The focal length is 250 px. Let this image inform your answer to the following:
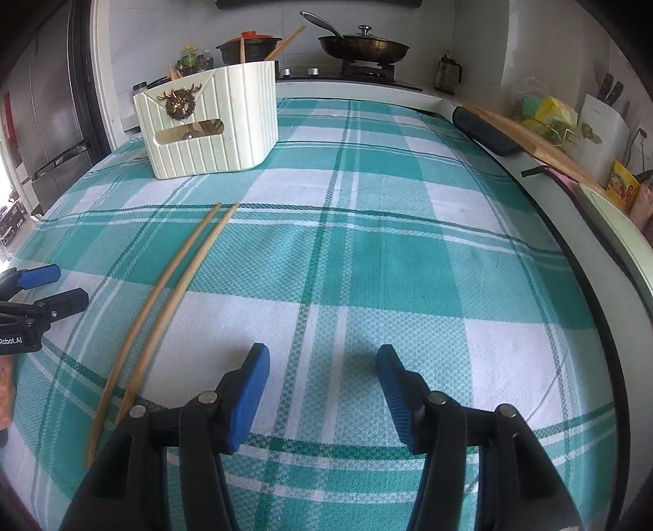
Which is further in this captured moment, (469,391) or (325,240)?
(325,240)

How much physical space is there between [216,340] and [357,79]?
0.82 m

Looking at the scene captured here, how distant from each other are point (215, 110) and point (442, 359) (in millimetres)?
289

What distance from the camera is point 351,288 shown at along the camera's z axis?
152 mm

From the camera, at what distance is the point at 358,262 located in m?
0.17

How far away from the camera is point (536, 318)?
0.13 meters

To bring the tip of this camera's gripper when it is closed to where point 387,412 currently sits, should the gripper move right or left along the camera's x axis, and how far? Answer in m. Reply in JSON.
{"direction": "right", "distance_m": 0.030}

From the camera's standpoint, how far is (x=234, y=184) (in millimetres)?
237

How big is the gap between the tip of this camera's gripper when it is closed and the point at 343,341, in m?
0.01

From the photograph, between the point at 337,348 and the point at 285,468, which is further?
the point at 337,348

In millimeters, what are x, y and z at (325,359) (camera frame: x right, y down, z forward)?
(2, 39, 124)

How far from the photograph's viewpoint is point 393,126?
0.39 metres

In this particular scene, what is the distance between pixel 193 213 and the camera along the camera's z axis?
206 mm

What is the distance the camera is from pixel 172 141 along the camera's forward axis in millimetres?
222

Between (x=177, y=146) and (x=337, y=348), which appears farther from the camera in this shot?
(x=177, y=146)

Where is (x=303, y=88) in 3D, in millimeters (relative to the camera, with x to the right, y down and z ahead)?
(-48, -508, 514)

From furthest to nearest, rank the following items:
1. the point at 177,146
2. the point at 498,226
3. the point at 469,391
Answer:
the point at 177,146, the point at 498,226, the point at 469,391

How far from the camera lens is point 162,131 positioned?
0.686ft

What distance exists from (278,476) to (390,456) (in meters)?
0.05

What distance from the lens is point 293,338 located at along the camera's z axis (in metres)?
0.13

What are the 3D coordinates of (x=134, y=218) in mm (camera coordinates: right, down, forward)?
(-199, -68, 206)

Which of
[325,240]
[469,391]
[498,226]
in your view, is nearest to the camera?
[469,391]

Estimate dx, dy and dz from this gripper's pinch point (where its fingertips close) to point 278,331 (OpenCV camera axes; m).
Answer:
(-0.025, -0.010, 0.005)

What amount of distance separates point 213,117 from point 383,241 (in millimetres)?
213

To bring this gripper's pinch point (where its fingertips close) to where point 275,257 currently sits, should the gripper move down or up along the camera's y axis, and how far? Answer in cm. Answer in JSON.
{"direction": "up", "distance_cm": 5.3}

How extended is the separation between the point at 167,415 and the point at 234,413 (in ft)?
0.08

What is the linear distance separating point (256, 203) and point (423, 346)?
17.7 cm
